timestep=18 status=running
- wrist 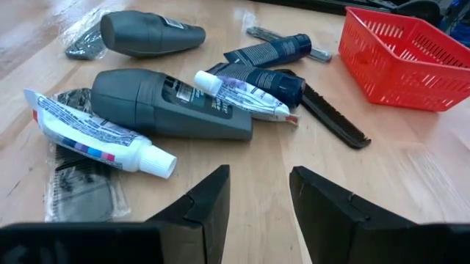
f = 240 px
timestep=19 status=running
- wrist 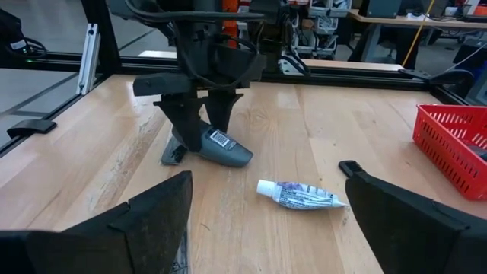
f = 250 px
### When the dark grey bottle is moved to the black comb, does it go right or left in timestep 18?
Right

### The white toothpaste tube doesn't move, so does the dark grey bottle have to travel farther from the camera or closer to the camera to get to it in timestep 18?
Closer

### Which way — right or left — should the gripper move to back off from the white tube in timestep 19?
Left

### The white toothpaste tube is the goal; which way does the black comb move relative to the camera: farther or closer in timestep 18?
Closer

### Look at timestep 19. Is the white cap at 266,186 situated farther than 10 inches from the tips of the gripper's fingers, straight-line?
No

